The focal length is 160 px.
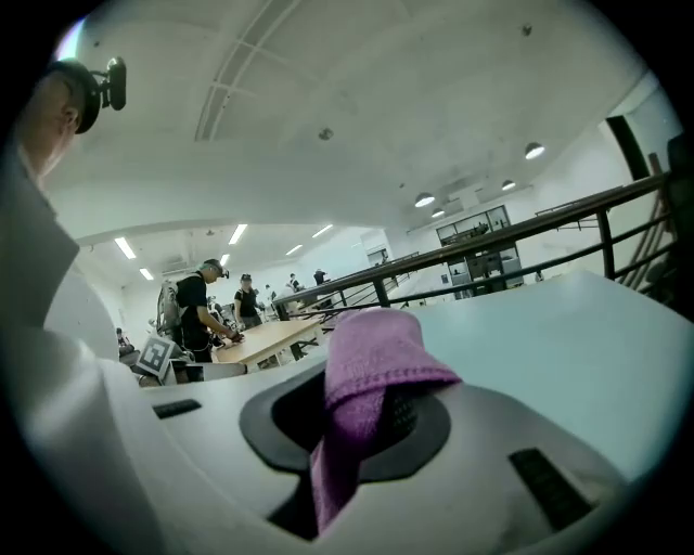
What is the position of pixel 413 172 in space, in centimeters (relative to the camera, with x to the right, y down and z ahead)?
(171.6, -267.5, 373.5)

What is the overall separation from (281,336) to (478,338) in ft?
3.992

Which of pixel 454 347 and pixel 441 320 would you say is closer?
pixel 454 347

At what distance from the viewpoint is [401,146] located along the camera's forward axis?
286.9 cm

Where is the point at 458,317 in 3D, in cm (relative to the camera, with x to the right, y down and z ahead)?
(43.9, 17.0, 57.4)

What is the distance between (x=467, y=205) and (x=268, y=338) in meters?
6.902

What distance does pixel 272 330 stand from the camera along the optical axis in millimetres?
1467

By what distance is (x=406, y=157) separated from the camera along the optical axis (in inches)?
125.63

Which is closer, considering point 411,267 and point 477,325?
point 477,325

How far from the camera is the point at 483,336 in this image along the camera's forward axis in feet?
1.277

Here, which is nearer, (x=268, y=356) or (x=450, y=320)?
(x=450, y=320)

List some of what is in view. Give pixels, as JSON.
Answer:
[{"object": "soft purple cloth", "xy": [374, 369]}]

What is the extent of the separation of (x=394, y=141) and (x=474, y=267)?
5.850m

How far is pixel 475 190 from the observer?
4492 millimetres

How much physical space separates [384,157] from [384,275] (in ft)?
10.806

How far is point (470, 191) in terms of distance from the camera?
4.600 meters

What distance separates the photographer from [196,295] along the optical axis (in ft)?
3.494

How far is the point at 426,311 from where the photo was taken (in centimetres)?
74.8
